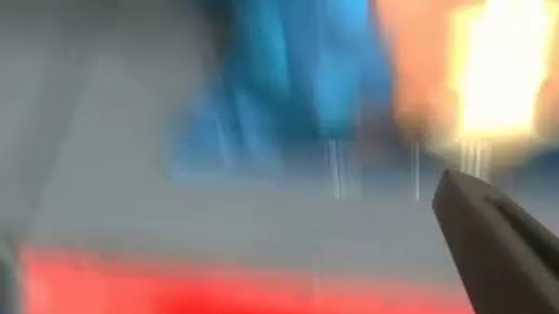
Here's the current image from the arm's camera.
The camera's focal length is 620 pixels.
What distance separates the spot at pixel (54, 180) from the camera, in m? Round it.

Approximately 0.22 metres

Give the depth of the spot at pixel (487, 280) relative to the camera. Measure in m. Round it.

Approximately 0.11 metres

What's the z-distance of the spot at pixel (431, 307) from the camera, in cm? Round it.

Approximately 21 centimetres

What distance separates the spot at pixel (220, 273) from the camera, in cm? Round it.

Approximately 20 centimetres

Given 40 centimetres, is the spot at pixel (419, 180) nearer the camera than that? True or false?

True

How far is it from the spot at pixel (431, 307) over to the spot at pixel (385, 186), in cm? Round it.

Approximately 5 centimetres

